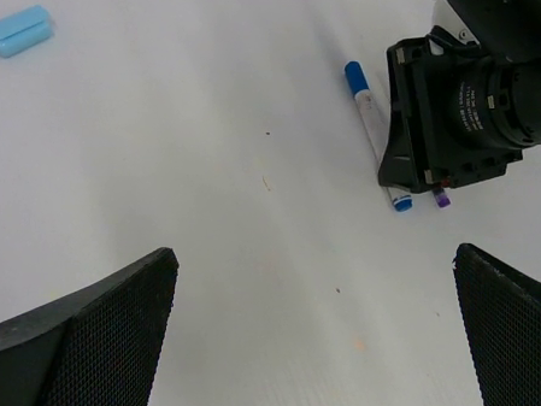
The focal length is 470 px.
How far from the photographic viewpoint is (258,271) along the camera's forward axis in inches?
13.29

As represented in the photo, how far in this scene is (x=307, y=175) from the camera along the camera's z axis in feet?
1.238

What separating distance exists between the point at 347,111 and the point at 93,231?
227 mm

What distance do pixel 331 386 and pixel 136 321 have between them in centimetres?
23.0

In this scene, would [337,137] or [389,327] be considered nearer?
[389,327]

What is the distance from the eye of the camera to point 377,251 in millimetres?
364

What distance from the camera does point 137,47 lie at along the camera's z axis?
390mm

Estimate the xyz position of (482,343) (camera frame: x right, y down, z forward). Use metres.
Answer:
(0.055, 0.037, 0.118)

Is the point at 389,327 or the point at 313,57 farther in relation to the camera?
the point at 313,57

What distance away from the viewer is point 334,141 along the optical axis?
1.298 feet

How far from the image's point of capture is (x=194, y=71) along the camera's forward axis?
1.287ft

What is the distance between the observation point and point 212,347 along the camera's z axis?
1.021ft

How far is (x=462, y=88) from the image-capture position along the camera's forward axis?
0.886ft

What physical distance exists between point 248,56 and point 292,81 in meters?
0.043

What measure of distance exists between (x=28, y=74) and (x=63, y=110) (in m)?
0.039

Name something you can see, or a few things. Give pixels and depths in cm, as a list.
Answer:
- whitish pen [369,129]: 40.6 cm

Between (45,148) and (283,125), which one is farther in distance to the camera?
(283,125)

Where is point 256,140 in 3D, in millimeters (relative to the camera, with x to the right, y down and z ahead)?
(-11, -50, 380)
